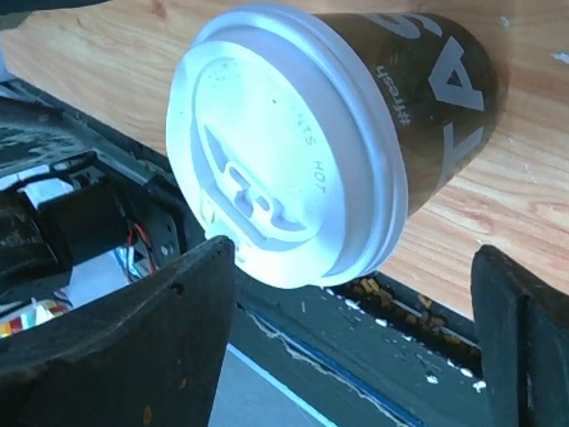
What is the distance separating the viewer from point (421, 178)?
0.162 meters

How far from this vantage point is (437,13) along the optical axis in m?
0.214

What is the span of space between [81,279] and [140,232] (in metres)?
0.075

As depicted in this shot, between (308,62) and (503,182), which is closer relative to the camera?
(308,62)

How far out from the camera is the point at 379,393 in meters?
0.350

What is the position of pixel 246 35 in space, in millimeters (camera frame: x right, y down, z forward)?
(-10, -48, 150)

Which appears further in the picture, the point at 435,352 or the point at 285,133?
the point at 435,352

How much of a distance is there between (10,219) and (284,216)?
36.3cm

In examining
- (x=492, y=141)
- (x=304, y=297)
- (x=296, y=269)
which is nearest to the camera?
(x=296, y=269)

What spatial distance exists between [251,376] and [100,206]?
0.197 meters

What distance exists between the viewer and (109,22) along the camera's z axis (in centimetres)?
43.5

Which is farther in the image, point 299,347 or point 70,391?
point 299,347

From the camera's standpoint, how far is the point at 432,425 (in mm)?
322

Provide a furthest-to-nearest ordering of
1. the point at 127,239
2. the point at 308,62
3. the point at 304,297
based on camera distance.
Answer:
the point at 127,239, the point at 304,297, the point at 308,62

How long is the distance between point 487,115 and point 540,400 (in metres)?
0.140

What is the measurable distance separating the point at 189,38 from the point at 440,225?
20.6 centimetres

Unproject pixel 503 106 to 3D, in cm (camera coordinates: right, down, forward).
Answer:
(8.7, -4.3, 20.7)

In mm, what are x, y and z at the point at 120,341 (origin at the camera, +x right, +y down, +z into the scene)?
(-24, 19, 88)

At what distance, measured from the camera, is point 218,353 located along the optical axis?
13.6 centimetres

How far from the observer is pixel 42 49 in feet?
1.833

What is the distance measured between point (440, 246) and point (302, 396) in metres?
0.212

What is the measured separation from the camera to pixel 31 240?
0.458 meters

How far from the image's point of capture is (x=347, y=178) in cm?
14.0
